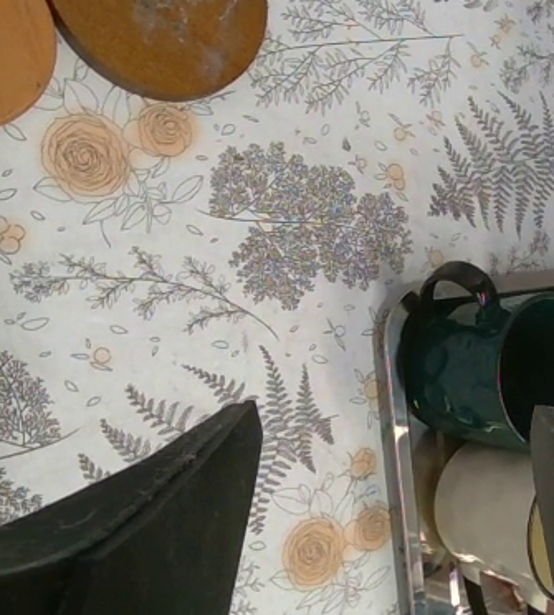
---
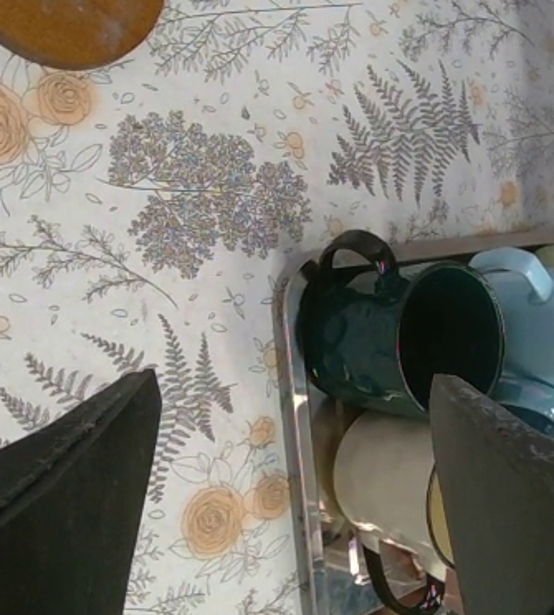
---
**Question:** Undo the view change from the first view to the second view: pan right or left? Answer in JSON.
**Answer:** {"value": "left"}

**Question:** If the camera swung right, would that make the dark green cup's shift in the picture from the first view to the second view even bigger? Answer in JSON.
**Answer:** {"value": "yes"}

